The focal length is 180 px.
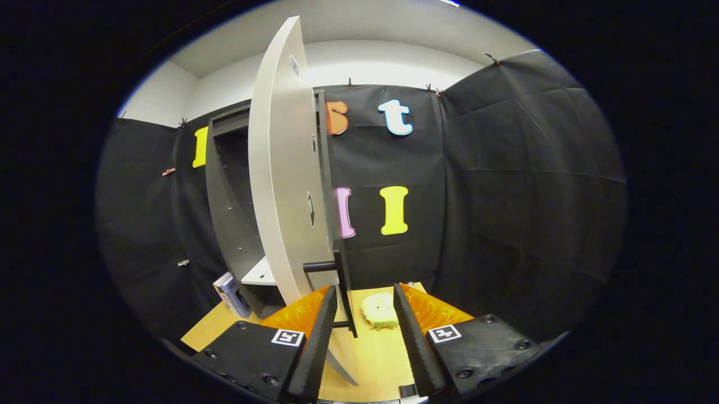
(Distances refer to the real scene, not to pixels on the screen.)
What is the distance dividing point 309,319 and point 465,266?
1075 millimetres

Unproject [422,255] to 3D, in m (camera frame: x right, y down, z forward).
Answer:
(0.377, 0.336, 1.105)

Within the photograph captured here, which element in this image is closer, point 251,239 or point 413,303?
point 413,303

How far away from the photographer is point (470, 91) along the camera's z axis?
2.074 ft

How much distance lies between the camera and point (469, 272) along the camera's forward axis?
2.860 ft

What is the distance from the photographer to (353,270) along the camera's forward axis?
106.2 cm

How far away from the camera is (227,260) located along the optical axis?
42.8cm

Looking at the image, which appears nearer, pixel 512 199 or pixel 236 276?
pixel 236 276

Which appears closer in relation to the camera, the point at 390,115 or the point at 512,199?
the point at 512,199

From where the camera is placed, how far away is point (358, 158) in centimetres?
94.2

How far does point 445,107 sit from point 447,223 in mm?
823

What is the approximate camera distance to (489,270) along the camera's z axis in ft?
2.389

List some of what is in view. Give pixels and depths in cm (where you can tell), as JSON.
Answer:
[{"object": "cabinet", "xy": [227, 196], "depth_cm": 48.0}, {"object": "wooden floor", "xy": [376, 359]}, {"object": "door", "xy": [286, 185]}, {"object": "small box", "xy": [230, 294], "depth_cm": 53.8}, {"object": "pale shelf", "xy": [259, 275], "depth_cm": 51.7}, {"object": "shoe", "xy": [380, 310], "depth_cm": 63.0}]

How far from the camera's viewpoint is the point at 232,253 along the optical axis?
46.0 cm

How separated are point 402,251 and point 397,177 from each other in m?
0.504

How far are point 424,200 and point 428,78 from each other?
975mm

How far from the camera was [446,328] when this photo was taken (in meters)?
0.064

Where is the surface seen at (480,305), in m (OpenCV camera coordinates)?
(0.662, 0.626, 0.748)
